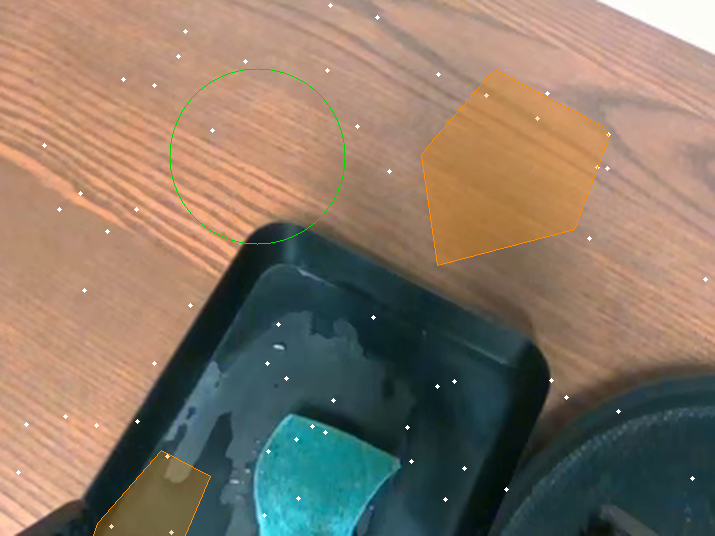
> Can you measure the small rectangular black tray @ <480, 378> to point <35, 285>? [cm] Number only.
27.5
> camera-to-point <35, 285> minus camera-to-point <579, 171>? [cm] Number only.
-6.4
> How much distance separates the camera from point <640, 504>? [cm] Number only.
36.8
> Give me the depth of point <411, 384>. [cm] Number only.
38.9
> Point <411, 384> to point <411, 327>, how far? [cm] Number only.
3.5
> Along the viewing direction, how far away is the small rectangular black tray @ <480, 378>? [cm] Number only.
39.3
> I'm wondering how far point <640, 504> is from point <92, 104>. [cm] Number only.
42.8
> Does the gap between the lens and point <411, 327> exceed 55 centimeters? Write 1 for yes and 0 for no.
0
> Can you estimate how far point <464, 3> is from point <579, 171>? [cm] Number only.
16.2
